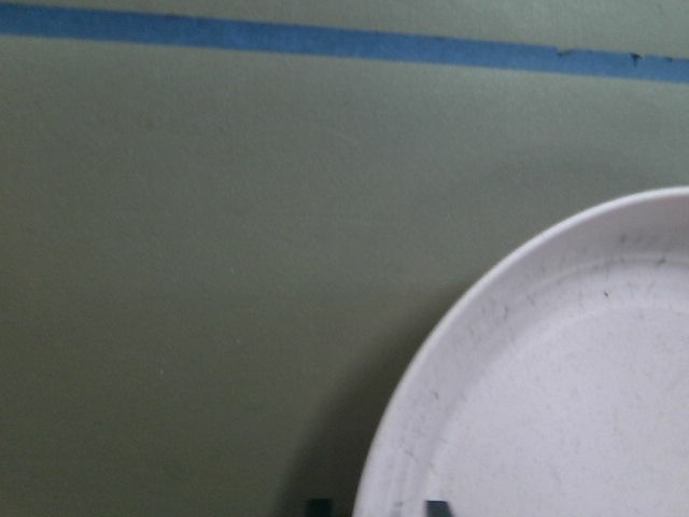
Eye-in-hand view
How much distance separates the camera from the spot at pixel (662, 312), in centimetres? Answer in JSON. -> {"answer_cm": 17.8}
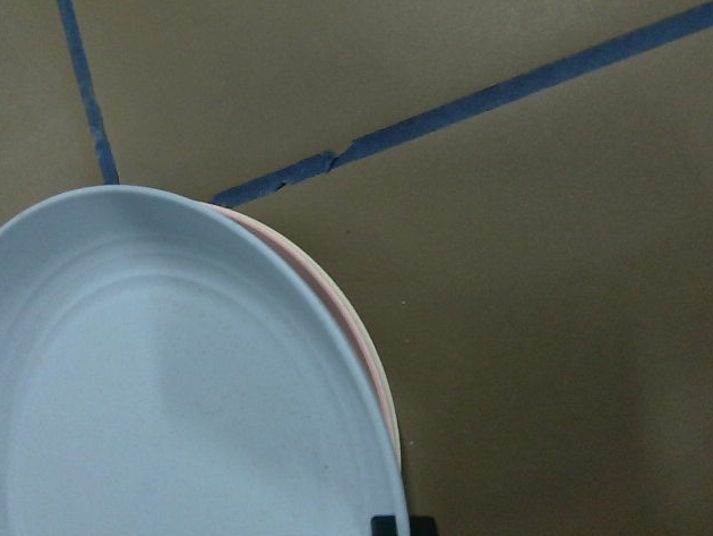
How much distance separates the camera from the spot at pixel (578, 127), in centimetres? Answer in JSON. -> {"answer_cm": 22.3}
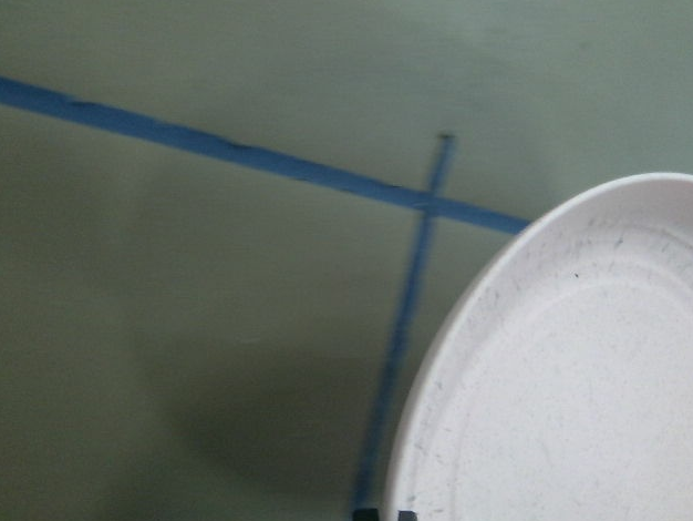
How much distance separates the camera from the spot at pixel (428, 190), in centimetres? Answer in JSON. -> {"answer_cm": 27.5}
